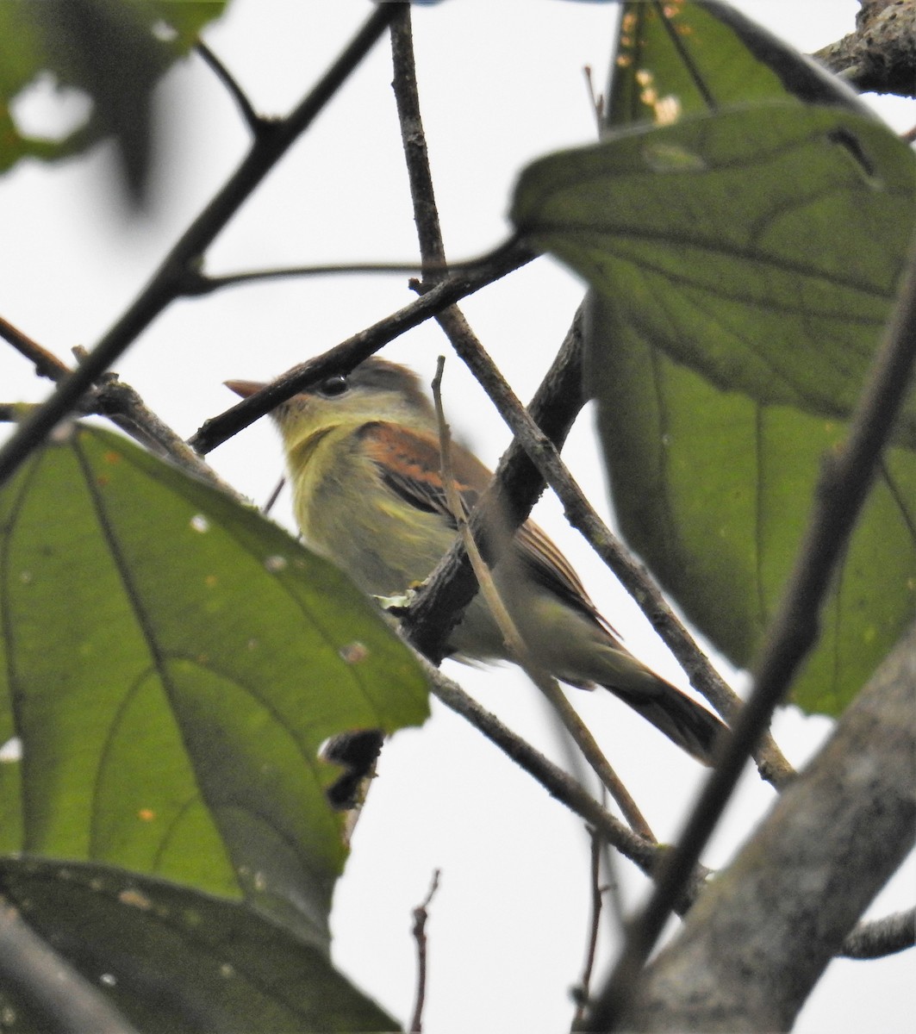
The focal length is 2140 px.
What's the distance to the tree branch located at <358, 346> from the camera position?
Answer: The estimated depth of the tree branch located at <358, 346> from the camera is 36.9 cm.
